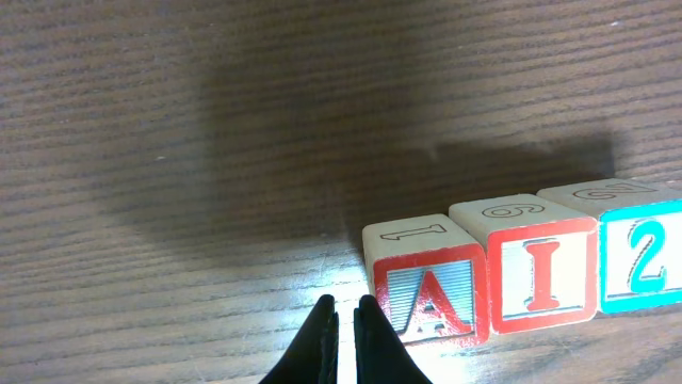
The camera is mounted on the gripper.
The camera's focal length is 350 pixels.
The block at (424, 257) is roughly 3.0 cm across.
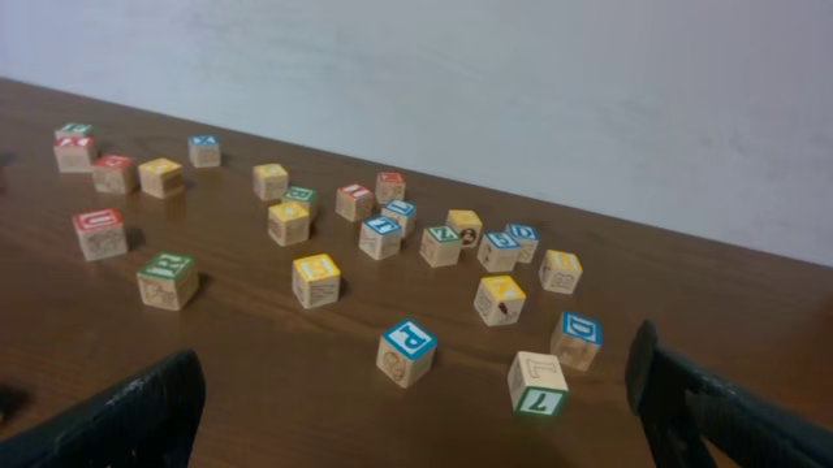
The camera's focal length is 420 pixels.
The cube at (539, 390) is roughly 4.3 cm across.
